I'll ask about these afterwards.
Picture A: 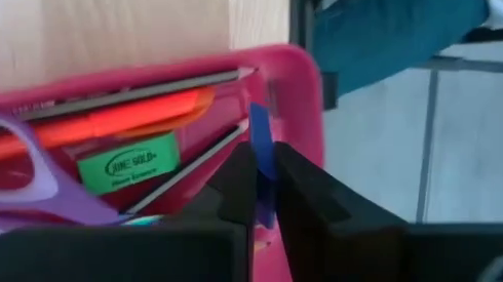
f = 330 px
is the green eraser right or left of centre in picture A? Left.
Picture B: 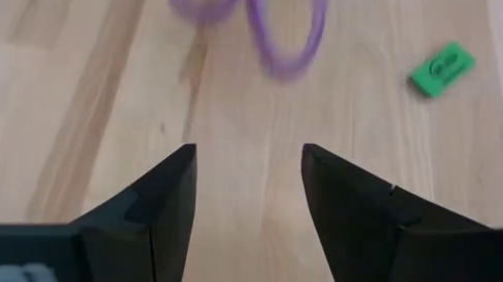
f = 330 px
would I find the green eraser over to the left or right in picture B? Right.
